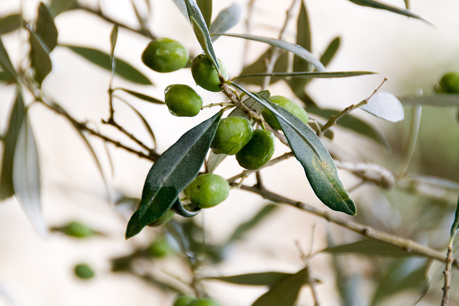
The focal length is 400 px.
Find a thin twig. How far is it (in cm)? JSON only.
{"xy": [345, 112], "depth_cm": 16.1}
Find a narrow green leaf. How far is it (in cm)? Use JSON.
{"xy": [312, 74], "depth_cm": 14.8}
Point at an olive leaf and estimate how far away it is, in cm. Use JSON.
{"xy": [172, 174], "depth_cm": 14.1}
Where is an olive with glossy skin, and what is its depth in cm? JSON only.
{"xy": [165, 55], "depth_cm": 17.7}
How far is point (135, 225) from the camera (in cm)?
13.3
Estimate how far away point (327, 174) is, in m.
0.14
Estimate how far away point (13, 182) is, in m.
0.25
